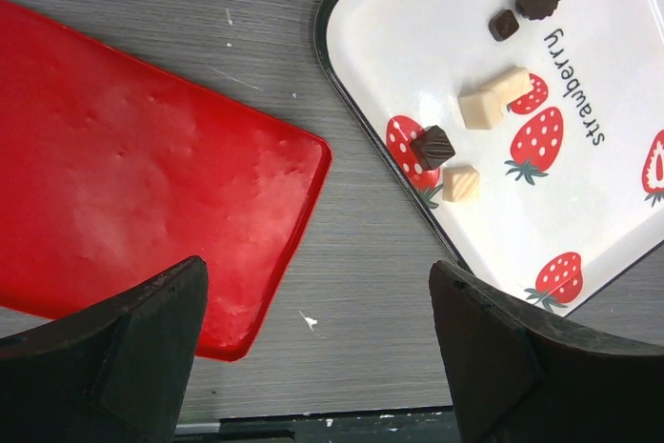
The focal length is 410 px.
The strawberry tray near column 613, row 135 appears at a camera distance of 355 mm.
From the image, the width of the chocolate near column 432, row 147 is estimated at 27 mm.
The red lid is at a depth of 291 mm.
